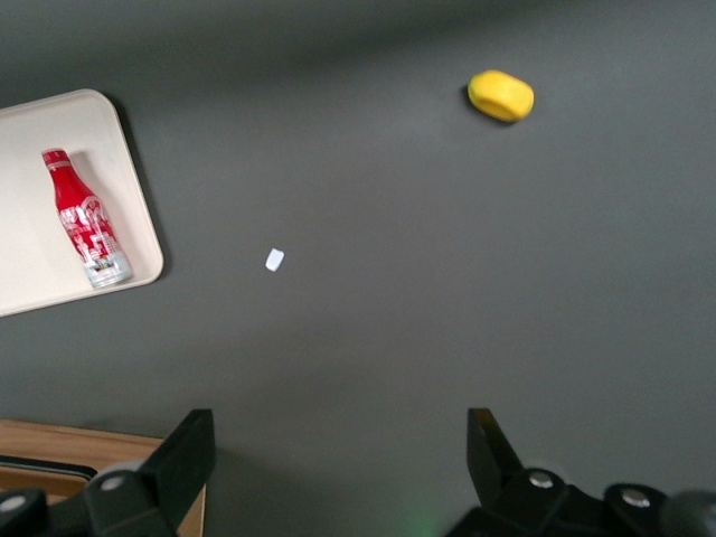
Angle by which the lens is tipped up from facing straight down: 11°
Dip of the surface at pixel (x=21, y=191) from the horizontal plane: 1°
